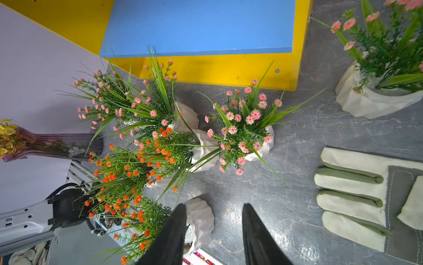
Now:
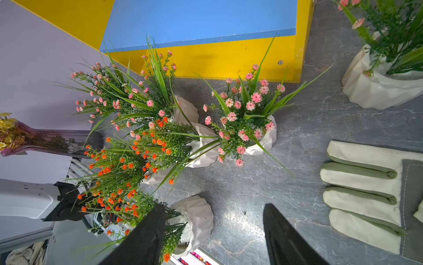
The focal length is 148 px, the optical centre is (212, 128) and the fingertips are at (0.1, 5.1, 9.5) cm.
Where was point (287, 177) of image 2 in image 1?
[283, 181]
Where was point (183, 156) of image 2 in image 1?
[185, 163]
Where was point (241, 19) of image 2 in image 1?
[241, 35]
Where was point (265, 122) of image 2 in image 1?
[263, 134]
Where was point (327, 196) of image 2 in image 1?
[320, 199]
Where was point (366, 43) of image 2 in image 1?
[356, 62]
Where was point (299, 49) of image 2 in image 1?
[296, 63]
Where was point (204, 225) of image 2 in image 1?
[205, 227]
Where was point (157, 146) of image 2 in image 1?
[161, 155]
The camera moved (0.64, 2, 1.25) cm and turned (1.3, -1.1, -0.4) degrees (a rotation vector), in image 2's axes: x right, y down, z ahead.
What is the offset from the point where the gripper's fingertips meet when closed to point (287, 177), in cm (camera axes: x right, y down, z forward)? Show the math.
Same point in image 1: (283, 181)
Lens distortion: small
With the camera's turn undone = (283, 181) rotated by (-1.3, 1.1, 0.4) degrees = (287, 186)
Disparity in y = 186 - 177 = 9 px, too small to triangulate
Estimated depth ≈ 27.9 cm
Right of the camera ≈ 14.1 cm
Down from the camera ≈ 8.5 cm
From the fingertips = (right, down, depth) - fingertips = (14.1, 8.5, 27.9) - (0.1, 5.1, 9.5) = (14.0, 3.4, 18.4) cm
Is that point where the fingertips would close? no
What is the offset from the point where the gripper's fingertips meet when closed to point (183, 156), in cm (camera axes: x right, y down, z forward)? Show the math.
Same point in image 1: (185, 163)
Lens distortion: small, but non-square pixels can throw off triangulation
Estimated depth ≈ 27.1 cm
Right of the camera ≈ -5.3 cm
Down from the camera ≈ 4.8 cm
From the fingertips = (right, down, depth) - fingertips = (-5.3, 4.8, 27.1) - (0.1, 5.1, 9.5) = (-5.4, -0.3, 17.6) cm
Is that point where the fingertips would close? no
